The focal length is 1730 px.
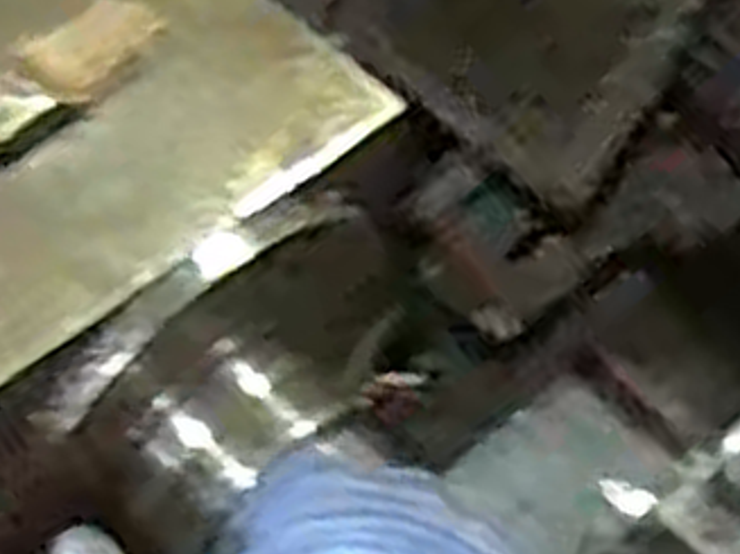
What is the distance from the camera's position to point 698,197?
757mm

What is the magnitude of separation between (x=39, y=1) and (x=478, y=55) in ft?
0.791

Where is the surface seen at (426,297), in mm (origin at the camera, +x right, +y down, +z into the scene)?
(24, 9, 776)

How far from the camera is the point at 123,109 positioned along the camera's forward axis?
467 mm

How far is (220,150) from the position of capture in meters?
0.474

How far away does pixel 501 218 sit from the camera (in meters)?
0.763

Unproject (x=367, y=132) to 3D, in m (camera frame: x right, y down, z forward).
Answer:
(-0.001, -0.040, 0.482)

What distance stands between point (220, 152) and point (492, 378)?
393 mm

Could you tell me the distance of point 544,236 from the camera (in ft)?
2.516

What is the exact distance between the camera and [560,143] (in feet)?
2.247

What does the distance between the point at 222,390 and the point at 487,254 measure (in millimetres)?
319

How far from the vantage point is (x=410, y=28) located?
2.390ft

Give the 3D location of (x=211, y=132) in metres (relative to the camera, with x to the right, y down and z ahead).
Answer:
(-0.044, -0.040, 0.475)

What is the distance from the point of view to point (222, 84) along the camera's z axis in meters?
0.480

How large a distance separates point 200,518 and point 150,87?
0.390 ft

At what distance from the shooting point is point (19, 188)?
17.52 inches

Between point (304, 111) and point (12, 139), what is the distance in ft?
0.275
